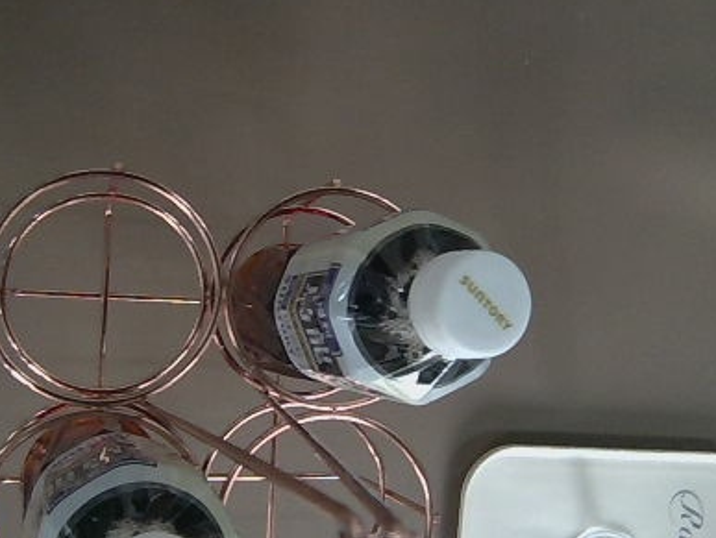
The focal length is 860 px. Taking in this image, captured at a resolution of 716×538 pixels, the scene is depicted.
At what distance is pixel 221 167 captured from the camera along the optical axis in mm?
497

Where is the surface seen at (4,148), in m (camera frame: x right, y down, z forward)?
(-0.191, -0.065, 0.460)

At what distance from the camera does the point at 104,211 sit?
0.48 meters

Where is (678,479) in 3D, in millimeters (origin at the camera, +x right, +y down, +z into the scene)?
(221, 146, 602)

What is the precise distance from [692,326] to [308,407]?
0.930 ft

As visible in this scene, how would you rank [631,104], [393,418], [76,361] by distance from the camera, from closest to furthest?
[76,361]
[393,418]
[631,104]

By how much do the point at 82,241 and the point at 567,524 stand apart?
14.26 inches

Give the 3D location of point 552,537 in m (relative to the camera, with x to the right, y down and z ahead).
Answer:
(0.129, 0.179, 0.573)

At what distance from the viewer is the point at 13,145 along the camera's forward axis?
0.46 metres

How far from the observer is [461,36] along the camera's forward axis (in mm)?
539

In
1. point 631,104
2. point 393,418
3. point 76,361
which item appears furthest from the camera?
point 631,104

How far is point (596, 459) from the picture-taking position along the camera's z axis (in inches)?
22.86

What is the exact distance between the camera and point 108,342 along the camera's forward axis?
0.48 meters

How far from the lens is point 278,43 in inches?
19.85

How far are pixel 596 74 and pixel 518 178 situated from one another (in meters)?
0.09

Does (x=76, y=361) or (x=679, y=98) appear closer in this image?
(x=76, y=361)

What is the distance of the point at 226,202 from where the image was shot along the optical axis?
49.9cm

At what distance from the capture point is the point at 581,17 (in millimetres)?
564

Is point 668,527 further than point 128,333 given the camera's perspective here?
Yes

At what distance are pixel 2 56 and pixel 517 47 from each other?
12.01 inches

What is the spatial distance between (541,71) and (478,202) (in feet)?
0.30

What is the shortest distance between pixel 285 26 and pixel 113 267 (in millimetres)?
171

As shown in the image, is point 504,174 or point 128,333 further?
point 504,174
